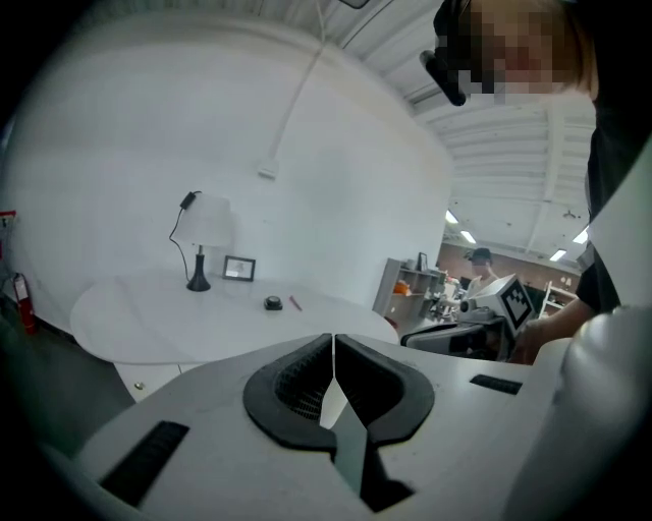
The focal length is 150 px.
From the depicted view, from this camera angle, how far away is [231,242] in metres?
0.680

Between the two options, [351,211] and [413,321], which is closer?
[351,211]

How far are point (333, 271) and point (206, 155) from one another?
3.116 ft

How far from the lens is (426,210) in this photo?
1355 millimetres

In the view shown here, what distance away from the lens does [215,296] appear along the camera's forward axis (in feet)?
1.637

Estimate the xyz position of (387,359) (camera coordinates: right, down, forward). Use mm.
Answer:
(32, 54, 72)

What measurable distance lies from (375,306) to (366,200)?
0.860 meters

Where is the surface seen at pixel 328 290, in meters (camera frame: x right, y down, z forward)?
(0.004, 0.199, 1.012)

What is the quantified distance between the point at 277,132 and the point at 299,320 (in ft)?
2.943

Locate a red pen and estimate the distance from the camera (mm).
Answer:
[293,302], 650 mm

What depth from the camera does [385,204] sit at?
1077mm

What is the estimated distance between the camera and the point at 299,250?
855 mm

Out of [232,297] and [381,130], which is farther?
[381,130]

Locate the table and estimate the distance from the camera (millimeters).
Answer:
(204, 315), 380 millimeters

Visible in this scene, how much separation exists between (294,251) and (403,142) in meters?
1.267

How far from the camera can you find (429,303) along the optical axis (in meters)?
1.530

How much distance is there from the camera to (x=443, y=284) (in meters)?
2.956

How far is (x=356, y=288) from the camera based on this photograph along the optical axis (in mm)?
1128

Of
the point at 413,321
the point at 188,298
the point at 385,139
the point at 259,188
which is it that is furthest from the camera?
the point at 413,321

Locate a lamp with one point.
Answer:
(199, 244)
